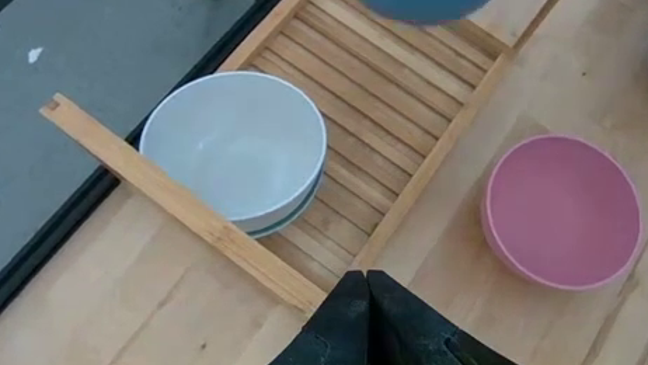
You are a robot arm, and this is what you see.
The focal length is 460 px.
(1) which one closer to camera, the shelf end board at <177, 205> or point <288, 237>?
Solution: The shelf end board at <177, 205>.
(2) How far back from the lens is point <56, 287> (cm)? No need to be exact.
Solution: 44 centimeters.
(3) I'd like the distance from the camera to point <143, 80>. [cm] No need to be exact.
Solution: 145 centimeters.
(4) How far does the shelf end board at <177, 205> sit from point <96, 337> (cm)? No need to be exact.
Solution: 22 centimeters.
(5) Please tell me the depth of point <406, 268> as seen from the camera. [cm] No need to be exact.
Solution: 46 centimeters.
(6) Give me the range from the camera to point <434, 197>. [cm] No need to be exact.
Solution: 49 centimeters.
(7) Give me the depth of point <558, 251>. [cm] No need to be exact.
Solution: 46 centimeters.
